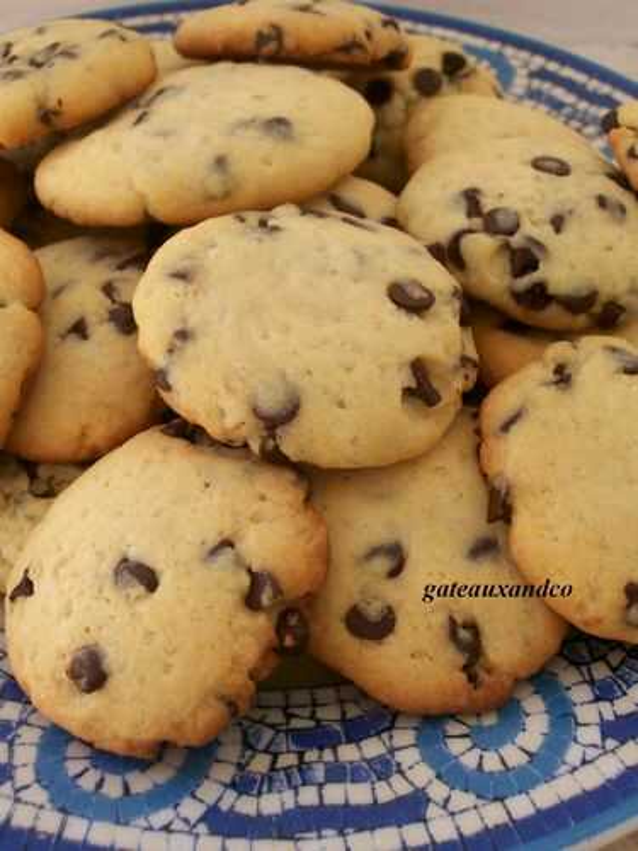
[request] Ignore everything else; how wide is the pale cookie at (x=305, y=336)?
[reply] 2.5 in
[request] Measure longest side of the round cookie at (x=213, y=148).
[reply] 2.8 in
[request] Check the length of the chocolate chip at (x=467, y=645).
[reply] 0.6 in
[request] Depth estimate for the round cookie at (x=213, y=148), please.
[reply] 12.1 in
